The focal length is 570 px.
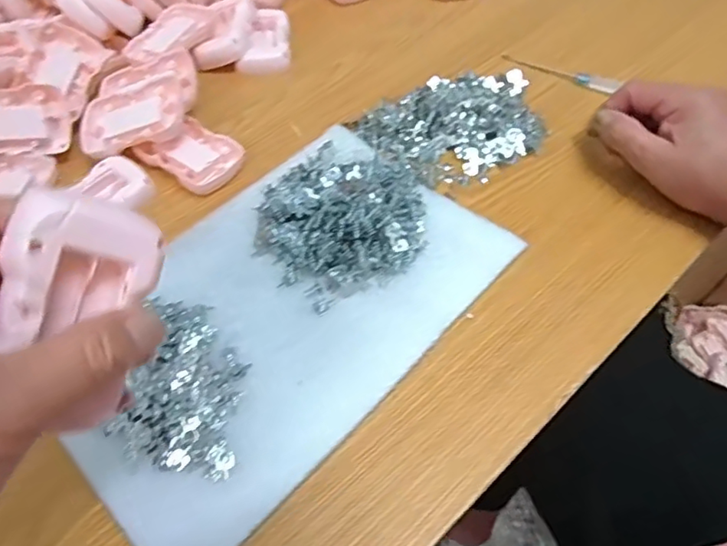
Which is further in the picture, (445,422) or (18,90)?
(18,90)

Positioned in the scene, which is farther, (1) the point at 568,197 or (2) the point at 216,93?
(2) the point at 216,93

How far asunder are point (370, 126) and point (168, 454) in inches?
12.11

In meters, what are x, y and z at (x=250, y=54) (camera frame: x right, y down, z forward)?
(-0.107, -0.206, 0.528)

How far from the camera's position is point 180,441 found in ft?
1.04

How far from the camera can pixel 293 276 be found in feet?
1.26

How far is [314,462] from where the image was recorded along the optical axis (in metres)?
0.32

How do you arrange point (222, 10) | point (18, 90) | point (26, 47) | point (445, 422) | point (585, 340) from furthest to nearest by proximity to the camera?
point (222, 10)
point (26, 47)
point (18, 90)
point (585, 340)
point (445, 422)

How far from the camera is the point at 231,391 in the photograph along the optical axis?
1.108 ft

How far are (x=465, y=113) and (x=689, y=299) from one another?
3.220 feet

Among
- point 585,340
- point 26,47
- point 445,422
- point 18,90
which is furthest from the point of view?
point 26,47

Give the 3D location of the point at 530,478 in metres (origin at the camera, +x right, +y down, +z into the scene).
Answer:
(0.143, 0.178, 0.502)

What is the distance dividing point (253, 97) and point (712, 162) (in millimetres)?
367

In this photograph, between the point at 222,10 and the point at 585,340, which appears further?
the point at 222,10

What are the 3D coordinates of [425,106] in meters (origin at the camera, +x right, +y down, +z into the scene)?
(0.052, -0.142, 0.490)

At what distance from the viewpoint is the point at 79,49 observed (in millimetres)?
487

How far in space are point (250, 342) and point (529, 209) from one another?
0.782 ft

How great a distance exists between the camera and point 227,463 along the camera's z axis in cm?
31.4

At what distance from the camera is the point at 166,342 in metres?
0.35

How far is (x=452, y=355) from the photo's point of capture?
367 mm

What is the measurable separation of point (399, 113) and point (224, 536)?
35.2 cm

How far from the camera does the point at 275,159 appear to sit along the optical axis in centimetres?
47.1

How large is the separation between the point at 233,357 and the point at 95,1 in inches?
14.85
